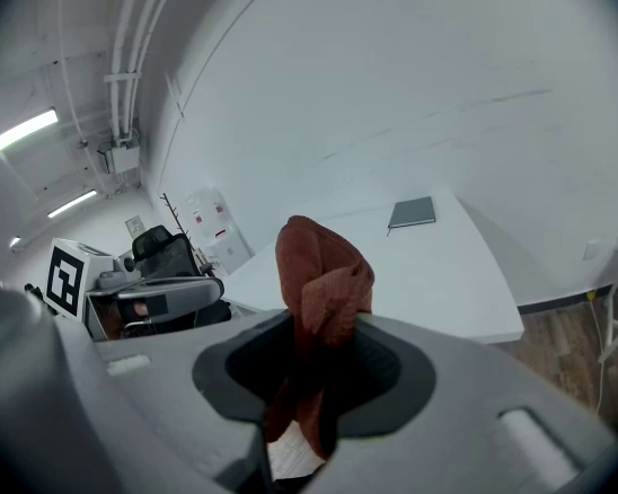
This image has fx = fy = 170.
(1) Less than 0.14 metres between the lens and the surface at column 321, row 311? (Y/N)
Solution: Y
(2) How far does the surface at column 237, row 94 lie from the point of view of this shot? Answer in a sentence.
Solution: From where the picture was taken, the surface at column 237, row 94 is about 0.796 metres away.
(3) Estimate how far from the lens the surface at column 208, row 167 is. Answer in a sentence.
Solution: The range from the camera to the surface at column 208, row 167 is 1.347 metres.
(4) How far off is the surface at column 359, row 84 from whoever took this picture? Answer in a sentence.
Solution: Looking through the camera, the surface at column 359, row 84 is about 0.502 metres away.
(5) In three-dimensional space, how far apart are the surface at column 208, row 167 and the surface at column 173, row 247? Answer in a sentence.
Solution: The surface at column 208, row 167 and the surface at column 173, row 247 are 0.786 metres apart.
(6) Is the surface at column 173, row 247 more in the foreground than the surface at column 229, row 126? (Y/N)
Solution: N
